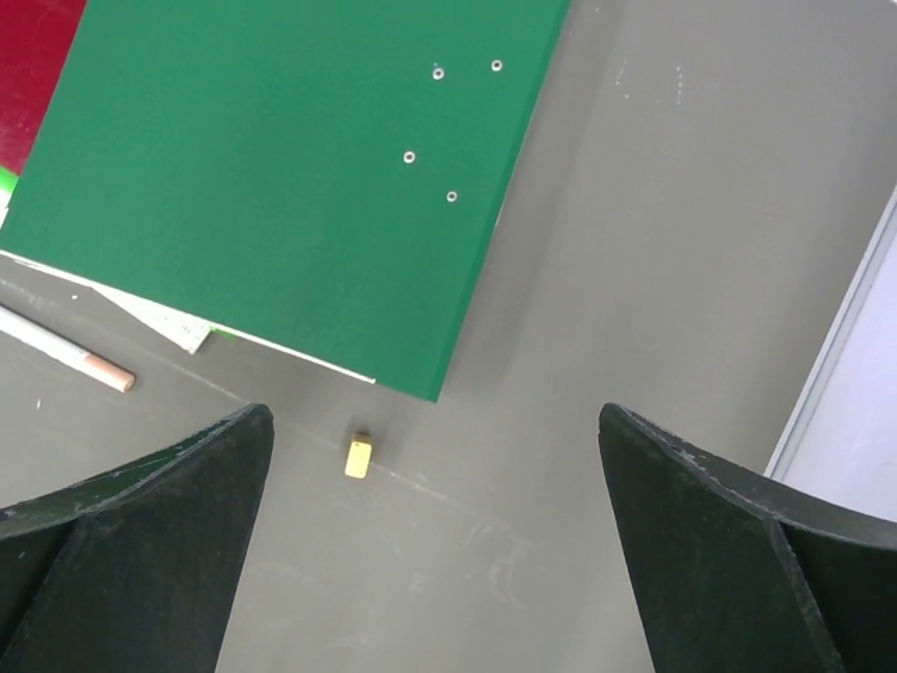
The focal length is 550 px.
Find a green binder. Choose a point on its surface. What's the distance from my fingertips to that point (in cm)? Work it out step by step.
Where the fingertips would meet: pixel (434, 415), depth ≈ 14.9 cm
Green binder: pixel (282, 171), depth ≈ 32.2 cm
Forward = object depth - fingertip depth = 32.2 - 14.9 = 17.3 cm
Right of the fingertips ≈ -9.4 cm
Down from the fingertips ≈ -12.0 cm
Straight-line distance = √(forward² + right² + down²) = √(17.3² + (-9.4)² + (-12.0)²) = 23.1 cm
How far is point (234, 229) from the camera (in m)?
0.322
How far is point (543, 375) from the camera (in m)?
0.402
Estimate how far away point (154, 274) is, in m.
0.323
